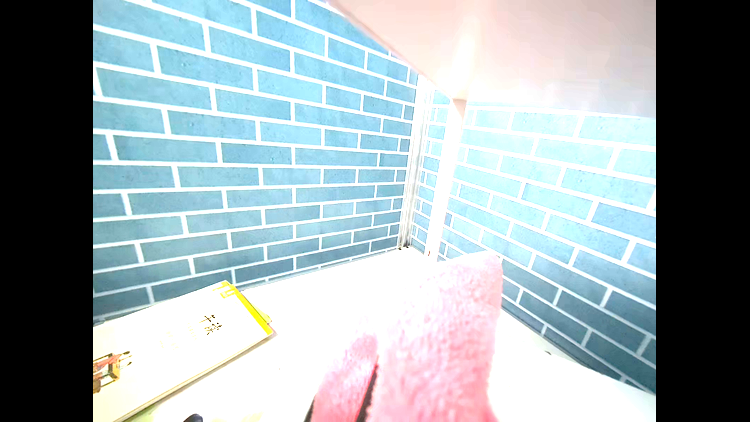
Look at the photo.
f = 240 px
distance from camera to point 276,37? 18.0 inches.
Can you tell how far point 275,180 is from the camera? 20.8 inches.
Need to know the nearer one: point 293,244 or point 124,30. Point 124,30.
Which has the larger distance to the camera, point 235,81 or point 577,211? Point 235,81.
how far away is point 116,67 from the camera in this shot 14.8 inches.
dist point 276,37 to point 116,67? 8.9 inches.
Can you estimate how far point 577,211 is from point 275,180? 23.1 inches.
